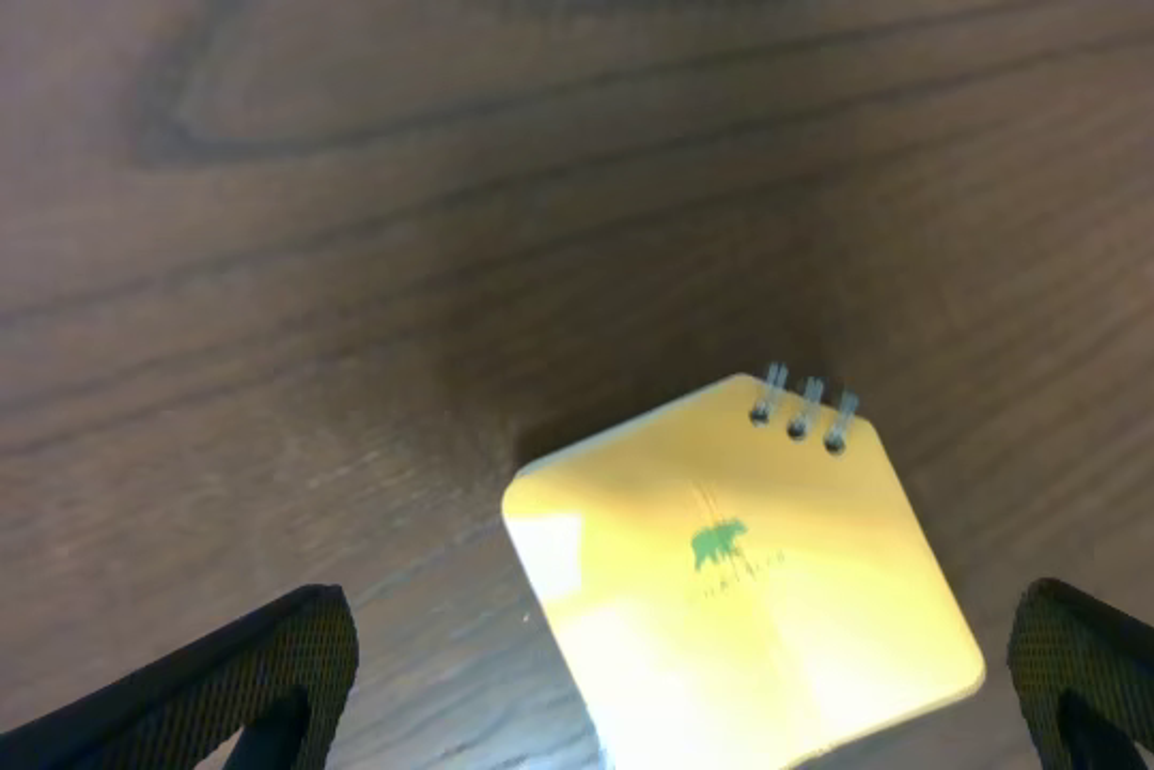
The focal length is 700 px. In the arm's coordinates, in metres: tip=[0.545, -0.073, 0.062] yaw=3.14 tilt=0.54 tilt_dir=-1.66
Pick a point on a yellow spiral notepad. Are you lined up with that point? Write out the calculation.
Yellow spiral notepad: pixel (749, 599)
Spot straight below the gripper: (665, 576)
Gap right in the picture ~ 0.018 m
Gap up in the picture ~ -0.005 m
Picture right, in the arm's axes = (cos(yaw), sin(yaw)) = (cos(3.14), sin(3.14)) = (-1.000, 0.002)
Picture up, in the arm's axes = (-sin(yaw), cos(yaw)) = (-0.002, -1.000)
Move = gap right * picture right + gap up * picture up = 0.018 * (-1.000, 0.002) + (-0.005) * (-0.002, -1.000) = (-0.018, 0.005) m
Target = tip + move = (0.545, -0.073) + (-0.018, 0.005) = (0.527, -0.068) m
Length of the move = sqrt((-0.018)**2 + 0.005**2) = 0.019 m
Lined up (within 0.02 m)? 0.019 < 0.02, so yes
